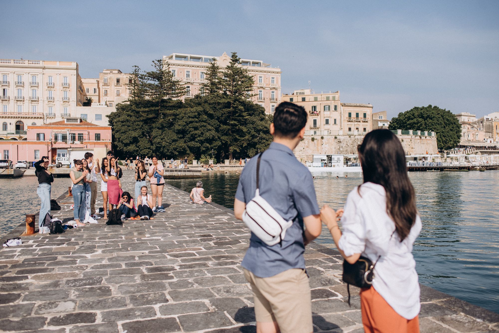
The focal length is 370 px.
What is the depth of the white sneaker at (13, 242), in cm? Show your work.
Opposite edges: (2, 245), (21, 240)
Real size across the line of sight ~ 35.7 cm
Size in pixels = sqrt((21 - 2)**2 + (245 - 240)**2) = 20 px
Distance from the camera = focal length * real size / size in pixels = 370 * 35.7 / 20 = 660.5 cm
